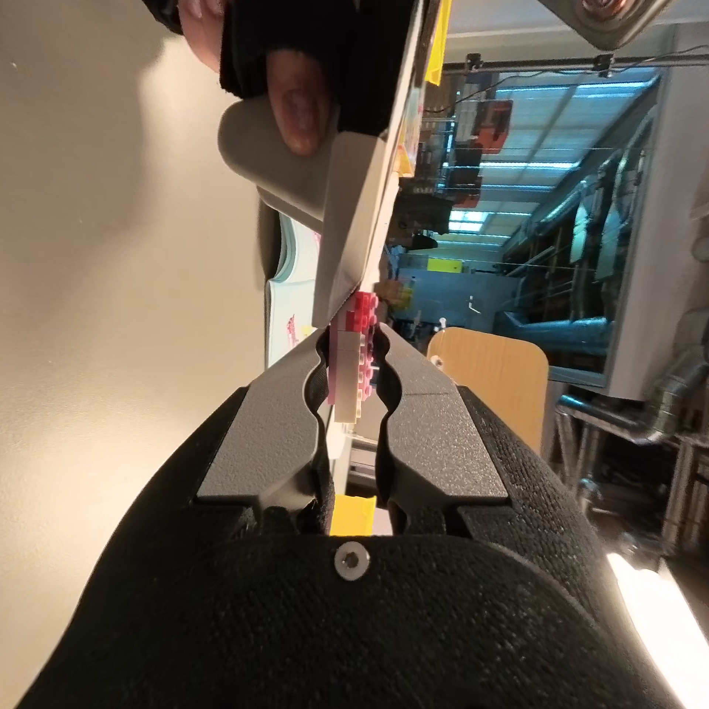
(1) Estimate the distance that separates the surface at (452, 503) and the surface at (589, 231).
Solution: 5046 millimeters.
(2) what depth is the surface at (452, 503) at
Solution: 63 millimeters.
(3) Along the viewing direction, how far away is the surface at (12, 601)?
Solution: 107 millimeters.
